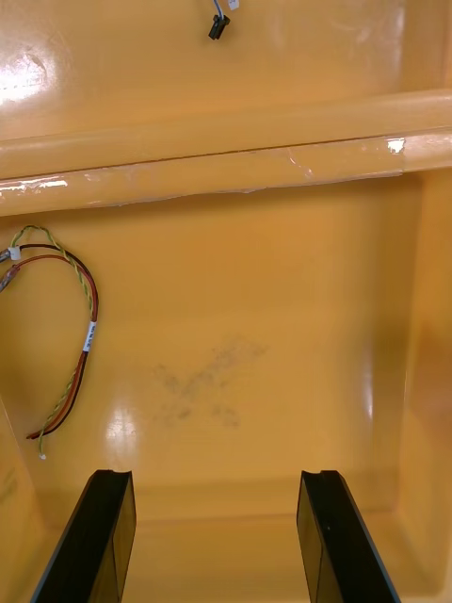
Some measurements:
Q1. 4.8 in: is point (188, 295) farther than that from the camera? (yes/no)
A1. Yes.

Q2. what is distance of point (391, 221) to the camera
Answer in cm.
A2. 22.5 cm.

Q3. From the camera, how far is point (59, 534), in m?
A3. 0.315 m.

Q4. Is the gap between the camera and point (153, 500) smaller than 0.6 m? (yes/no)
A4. Yes.

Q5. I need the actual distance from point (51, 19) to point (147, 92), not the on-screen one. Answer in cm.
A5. 6.0 cm.

